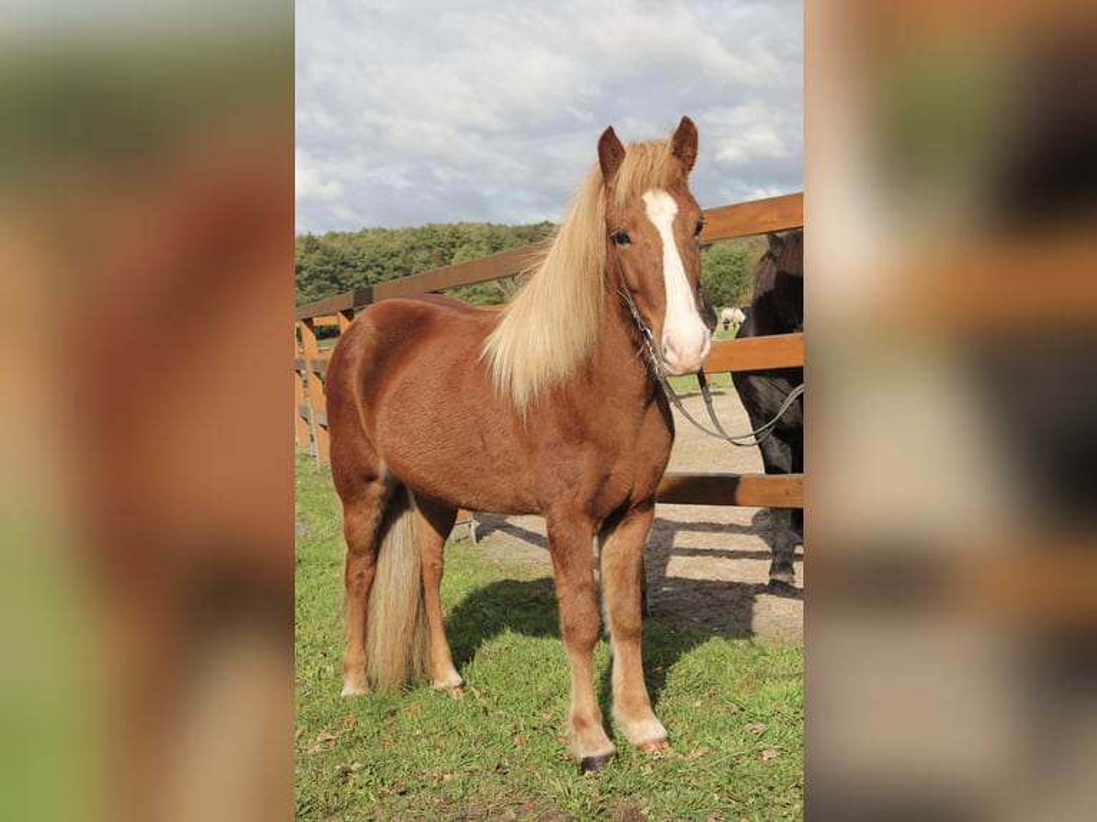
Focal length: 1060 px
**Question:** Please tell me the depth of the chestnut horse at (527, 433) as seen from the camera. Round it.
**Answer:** approx. 108 in

